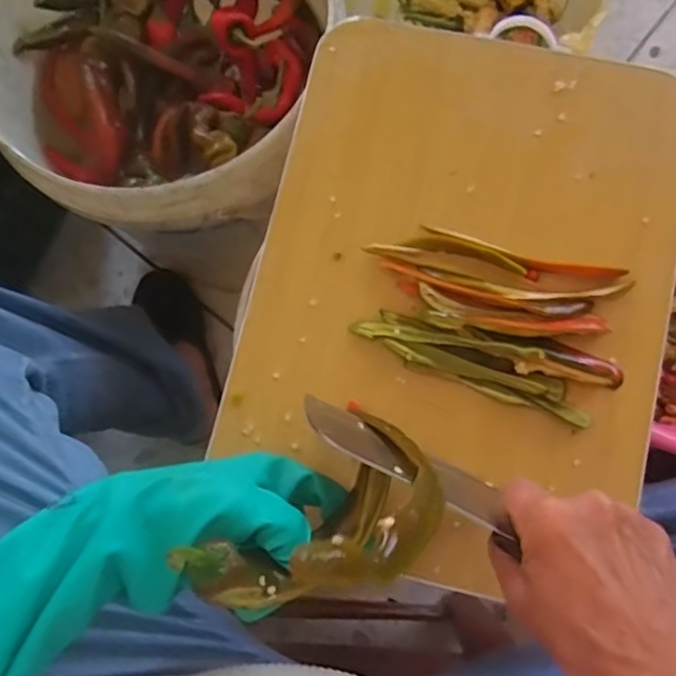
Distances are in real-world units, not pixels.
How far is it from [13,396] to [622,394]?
0.413 meters

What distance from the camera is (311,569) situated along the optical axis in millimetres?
255

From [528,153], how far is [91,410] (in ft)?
1.431

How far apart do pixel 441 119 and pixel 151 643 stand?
416 millimetres

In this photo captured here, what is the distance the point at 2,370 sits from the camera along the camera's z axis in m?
0.418

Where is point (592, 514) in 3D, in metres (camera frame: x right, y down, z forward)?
(0.124, 0.086, 0.292)

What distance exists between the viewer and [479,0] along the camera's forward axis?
0.669 m

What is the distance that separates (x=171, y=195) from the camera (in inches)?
19.42

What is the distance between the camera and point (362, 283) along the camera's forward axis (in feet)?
1.453

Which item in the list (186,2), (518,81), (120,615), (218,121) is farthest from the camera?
(186,2)

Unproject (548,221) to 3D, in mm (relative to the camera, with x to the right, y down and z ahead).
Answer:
(153, -85, 442)

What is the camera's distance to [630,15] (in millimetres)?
855

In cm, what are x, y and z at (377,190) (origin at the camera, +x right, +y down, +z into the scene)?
(3.0, -11.0, 45.7)

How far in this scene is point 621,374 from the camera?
416mm

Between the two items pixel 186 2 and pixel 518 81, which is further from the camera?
pixel 186 2

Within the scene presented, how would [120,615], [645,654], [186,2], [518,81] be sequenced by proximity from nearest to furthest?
1. [645,654]
2. [120,615]
3. [518,81]
4. [186,2]

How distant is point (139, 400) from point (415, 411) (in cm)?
32.9

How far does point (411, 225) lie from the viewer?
44.7 cm

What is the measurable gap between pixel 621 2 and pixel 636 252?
2.044ft

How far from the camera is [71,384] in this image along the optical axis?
523 millimetres

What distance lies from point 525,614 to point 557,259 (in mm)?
244

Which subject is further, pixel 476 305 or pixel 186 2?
pixel 186 2

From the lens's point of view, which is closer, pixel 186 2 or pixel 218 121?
pixel 218 121
